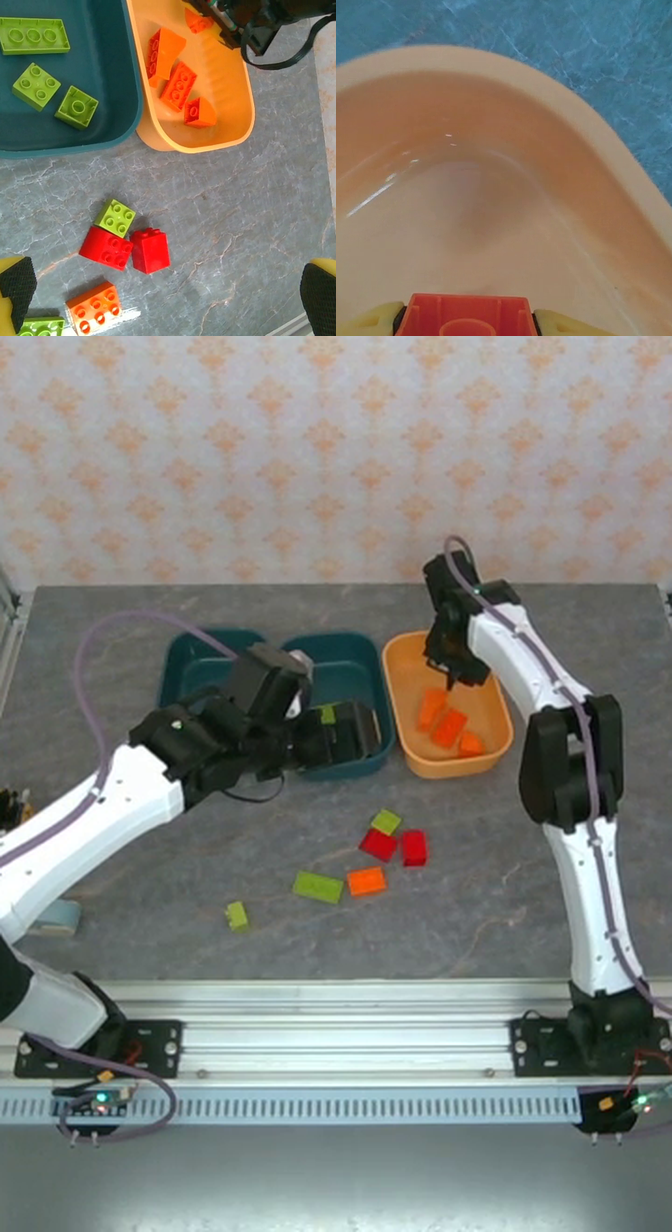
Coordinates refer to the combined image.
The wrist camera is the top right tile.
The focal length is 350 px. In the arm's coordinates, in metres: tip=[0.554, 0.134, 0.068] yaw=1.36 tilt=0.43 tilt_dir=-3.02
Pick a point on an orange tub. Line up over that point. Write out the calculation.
Orange tub: at (365, 162)
Going straight down, the gripper lands at: (476, 327)
Gap right in the image ≈ -0.046 m
Gap up in the image ≈ 0.045 m
Image right, in the arm's axes = (cos(yaw), sin(yaw)) = (cos(1.36), sin(1.36)) = (0.209, 0.978)
Image up, in the arm's axes = (-sin(yaw), cos(yaw)) = (-0.978, 0.209)
Move = gap right * image right + gap up * image up = -0.046 * (0.209, 0.978) + 0.045 * (-0.978, 0.209) = (-0.054, -0.036) m
Goal = tip + move = (0.554, 0.134) + (-0.054, -0.036) = (0.500, 0.098) m
Distance to move = sqrt((-0.054)^2 + (-0.036)^2) = 0.065 m
Already lined up (within 0.02 m)? 0.065 >= 0.02, so no
